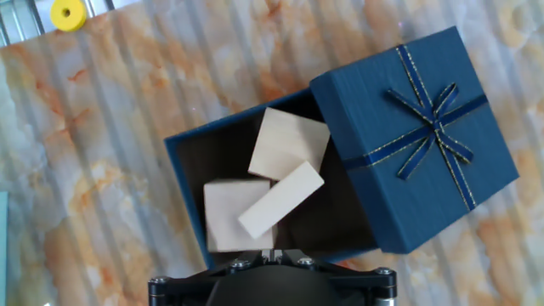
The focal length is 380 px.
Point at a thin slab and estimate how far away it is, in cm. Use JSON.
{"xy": [282, 200], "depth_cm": 32.0}
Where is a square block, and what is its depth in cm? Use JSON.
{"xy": [289, 142], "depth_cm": 33.4}
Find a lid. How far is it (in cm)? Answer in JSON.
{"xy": [425, 135], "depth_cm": 31.5}
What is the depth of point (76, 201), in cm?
41.1
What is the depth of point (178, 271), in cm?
40.7
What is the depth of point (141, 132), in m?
0.40
